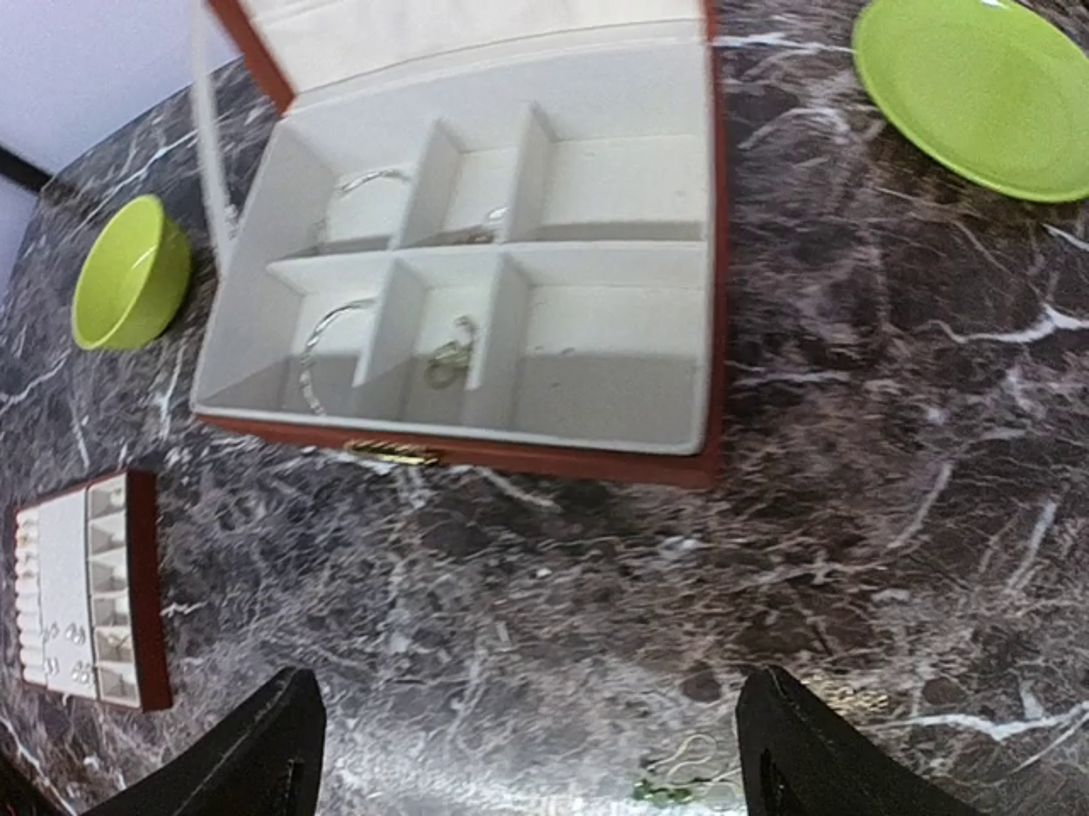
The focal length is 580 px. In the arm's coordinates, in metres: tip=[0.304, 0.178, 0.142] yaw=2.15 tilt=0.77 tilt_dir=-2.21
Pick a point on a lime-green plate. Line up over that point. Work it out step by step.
Lime-green plate: pixel (977, 80)
Spot straight below the gripper: (638, 627)
Gap right in the image ≈ 0.203 m
Gap up in the image ≈ 0.243 m
Image right, in the arm's axes = (cos(yaw), sin(yaw)) = (cos(2.15), sin(2.15)) = (-0.547, 0.837)
Image up, in the arm's axes = (-sin(yaw), cos(yaw)) = (-0.837, -0.547)
Move = gap right × image right + gap up × image up = 0.203 × (-0.547, 0.837) + 0.243 × (-0.837, -0.547) = (-0.314, 0.037) m
New position = tip + move = (0.304, 0.178) + (-0.314, 0.037) = (-0.010, 0.215) m
Length of the move = √((-0.314)² + 0.037²) = 0.316 m
Lined up before the move (within 0.02 m)? 0.316 ≥ 0.02, so no
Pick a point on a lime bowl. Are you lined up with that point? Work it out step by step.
Lime bowl: pixel (138, 237)
Spot straight below the gripper: (638, 627)
Gap right in the image ≈ -0.343 m
Gap up in the image ≈ 0.245 m
Image right, in the arm's axes = (cos(yaw), sin(yaw)) = (cos(2.15), sin(2.15)) = (-0.547, 0.837)
Image up, in the arm's axes = (-sin(yaw), cos(yaw)) = (-0.837, -0.547)
Move = gap right × image right + gap up × image up = -0.343 × (-0.547, 0.837) + 0.245 × (-0.837, -0.547) = (-0.017, -0.421) m
New position = tip + move = (0.304, 0.178) + (-0.017, -0.421) = (0.287, -0.243) m
Length of the move = √((-0.017)² + (-0.421)²) = 0.421 m
Lined up (within 0.02 m)? 0.421 ≥ 0.02, so no
